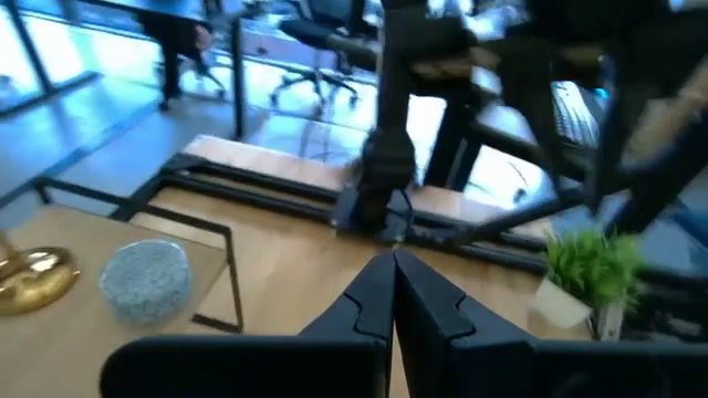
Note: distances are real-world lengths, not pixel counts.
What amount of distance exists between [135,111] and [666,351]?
9.591ft

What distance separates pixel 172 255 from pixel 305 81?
9.347 feet

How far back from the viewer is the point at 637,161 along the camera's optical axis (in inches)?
18.22

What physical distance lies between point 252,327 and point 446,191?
0.455m

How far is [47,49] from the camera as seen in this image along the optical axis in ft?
9.327

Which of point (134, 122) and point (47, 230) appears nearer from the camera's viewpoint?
point (47, 230)

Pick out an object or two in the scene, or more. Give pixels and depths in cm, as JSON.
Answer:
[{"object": "small green plant", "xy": [586, 271], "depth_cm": 44.6}]

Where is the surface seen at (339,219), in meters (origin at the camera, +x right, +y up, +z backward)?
(-0.030, -0.028, -0.594)

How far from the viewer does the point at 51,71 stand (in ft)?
8.559

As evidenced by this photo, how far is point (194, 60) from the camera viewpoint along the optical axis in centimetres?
251.0

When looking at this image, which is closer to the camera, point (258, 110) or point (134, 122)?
point (134, 122)

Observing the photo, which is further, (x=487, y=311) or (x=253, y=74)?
(x=253, y=74)

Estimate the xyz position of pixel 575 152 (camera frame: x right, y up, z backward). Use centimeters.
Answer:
(49.2, 11.4, -80.0)

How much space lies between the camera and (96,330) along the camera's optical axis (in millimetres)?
273

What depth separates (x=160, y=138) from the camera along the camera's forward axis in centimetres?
224.2

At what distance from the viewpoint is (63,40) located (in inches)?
118.67

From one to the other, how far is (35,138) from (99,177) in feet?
1.854

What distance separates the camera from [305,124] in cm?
257.4
